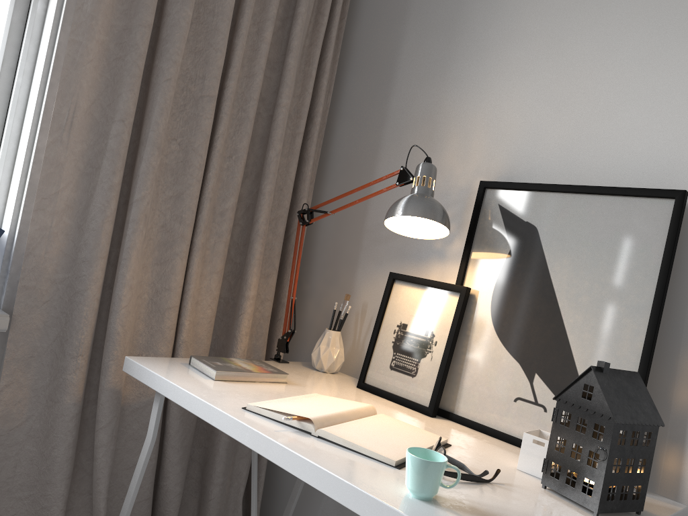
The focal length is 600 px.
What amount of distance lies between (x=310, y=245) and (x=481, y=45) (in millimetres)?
848

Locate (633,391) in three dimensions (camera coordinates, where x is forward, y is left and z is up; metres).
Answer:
(1.05, -0.51, -0.24)

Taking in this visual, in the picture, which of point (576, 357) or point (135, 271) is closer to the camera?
point (576, 357)

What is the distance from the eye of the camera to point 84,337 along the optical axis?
1530 mm

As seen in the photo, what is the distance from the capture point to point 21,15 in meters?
1.55

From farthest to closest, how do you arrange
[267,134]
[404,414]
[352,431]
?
[267,134] > [404,414] > [352,431]

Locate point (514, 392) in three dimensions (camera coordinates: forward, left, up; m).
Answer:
(1.38, -0.40, -0.32)

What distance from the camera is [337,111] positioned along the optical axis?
208 centimetres

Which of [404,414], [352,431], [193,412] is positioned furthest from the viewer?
[404,414]

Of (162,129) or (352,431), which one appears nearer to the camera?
(352,431)

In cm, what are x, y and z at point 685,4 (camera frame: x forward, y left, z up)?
(133, -76, 56)

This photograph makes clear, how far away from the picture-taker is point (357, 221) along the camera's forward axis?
1933 mm

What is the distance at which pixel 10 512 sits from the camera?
1.53 meters

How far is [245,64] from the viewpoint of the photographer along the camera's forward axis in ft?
6.00

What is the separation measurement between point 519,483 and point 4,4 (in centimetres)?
167

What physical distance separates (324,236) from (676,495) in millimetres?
1236

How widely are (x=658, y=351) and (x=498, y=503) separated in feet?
1.81

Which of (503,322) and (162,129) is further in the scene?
(162,129)

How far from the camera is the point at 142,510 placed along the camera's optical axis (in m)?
1.68

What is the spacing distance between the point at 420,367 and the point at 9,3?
1.42m

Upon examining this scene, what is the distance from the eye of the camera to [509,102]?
1.60 metres

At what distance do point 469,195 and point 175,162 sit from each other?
0.83 metres

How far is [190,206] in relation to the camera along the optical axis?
1.69 metres
